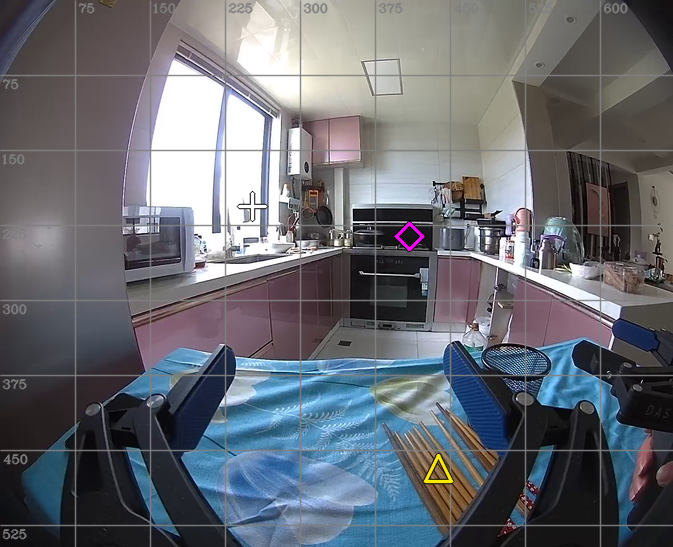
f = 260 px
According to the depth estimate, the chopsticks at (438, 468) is 0.19 m from the camera.
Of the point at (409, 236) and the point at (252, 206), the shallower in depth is the point at (252, 206).
